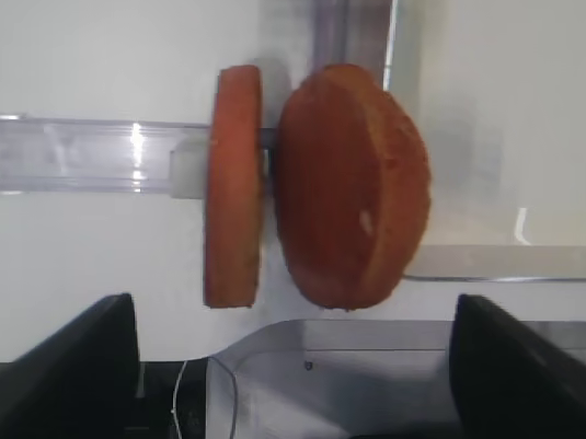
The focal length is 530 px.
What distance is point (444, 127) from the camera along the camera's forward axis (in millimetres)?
268

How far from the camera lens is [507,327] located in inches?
3.93

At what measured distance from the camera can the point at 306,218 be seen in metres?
0.223

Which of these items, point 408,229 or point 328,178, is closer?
point 408,229

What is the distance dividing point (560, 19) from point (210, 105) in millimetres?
171

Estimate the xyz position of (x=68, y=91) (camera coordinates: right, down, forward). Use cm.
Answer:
(-10.4, -5.9, 24.7)

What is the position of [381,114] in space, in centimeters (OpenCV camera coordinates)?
(3.0, -3.6, 18.1)

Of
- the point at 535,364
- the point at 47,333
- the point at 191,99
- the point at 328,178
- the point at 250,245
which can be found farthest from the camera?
the point at 47,333

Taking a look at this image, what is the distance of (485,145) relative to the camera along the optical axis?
0.272m

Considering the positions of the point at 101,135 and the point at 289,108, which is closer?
the point at 289,108

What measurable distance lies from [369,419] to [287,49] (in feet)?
1.468

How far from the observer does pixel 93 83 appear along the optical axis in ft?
0.809

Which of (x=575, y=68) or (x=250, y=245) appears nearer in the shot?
(x=250, y=245)

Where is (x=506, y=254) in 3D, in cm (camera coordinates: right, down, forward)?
(11.2, 1.8, 28.5)

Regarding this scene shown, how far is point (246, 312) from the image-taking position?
29.1 cm

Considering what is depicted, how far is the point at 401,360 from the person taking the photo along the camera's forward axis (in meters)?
0.557

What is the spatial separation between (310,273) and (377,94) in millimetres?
78

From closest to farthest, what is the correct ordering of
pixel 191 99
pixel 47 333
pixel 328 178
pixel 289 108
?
pixel 328 178 → pixel 289 108 → pixel 191 99 → pixel 47 333

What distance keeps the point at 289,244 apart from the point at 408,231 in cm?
7.4

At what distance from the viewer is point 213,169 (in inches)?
6.58

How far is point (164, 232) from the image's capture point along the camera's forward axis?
0.272 m

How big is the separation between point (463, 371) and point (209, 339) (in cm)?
20.2

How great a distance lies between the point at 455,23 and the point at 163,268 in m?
0.188
